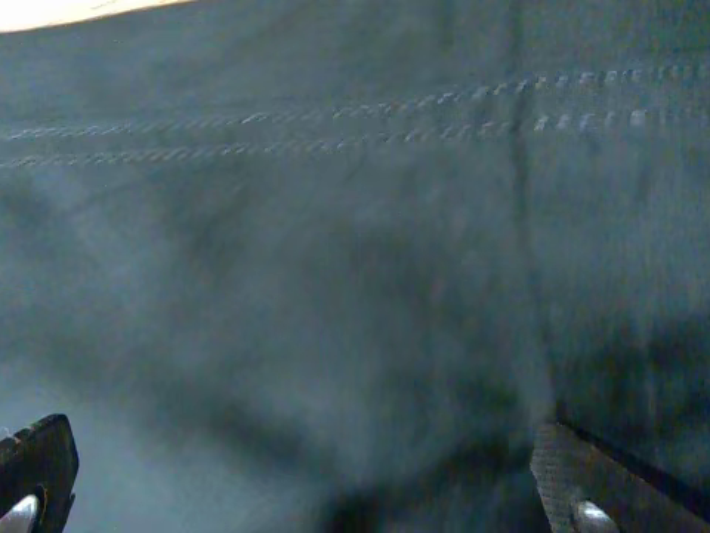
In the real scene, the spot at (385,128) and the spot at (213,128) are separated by 39 millimetres, point to point.
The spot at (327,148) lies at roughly 107 millimetres from the camera.
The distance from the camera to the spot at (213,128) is 108 millimetres.
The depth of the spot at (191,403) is 113 millimetres.
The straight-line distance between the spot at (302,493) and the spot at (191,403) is 34 millimetres.
